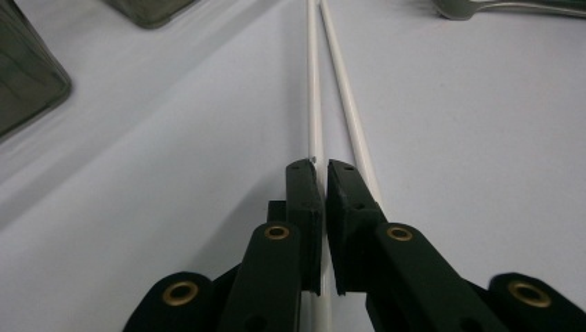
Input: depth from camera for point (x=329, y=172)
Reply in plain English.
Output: Point (x=329, y=172) lies at roughly 99 millimetres from the camera.
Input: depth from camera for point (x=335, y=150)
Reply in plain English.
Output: Point (x=335, y=150) lies at roughly 131 millimetres from the camera.
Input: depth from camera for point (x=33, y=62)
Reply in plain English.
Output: Point (x=33, y=62) lies at roughly 110 millimetres from the camera.
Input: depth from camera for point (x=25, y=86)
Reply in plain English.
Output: Point (x=25, y=86) lies at roughly 112 millimetres from the camera.
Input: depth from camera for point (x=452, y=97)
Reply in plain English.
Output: Point (x=452, y=97) lies at roughly 155 millimetres from the camera.
